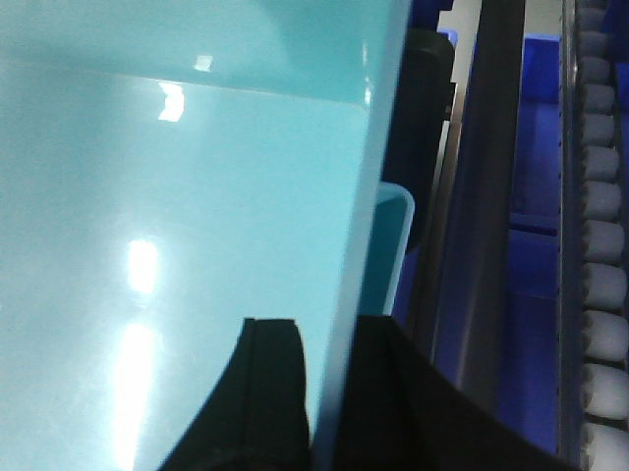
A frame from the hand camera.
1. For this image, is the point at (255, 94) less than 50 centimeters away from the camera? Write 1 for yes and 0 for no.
1
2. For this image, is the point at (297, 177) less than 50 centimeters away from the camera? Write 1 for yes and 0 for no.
1
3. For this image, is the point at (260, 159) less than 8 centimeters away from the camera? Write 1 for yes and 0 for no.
0
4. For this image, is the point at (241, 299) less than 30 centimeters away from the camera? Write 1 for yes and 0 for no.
1
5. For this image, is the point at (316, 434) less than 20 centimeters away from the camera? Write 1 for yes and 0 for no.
1
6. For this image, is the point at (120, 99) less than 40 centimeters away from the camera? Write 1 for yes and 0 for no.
1
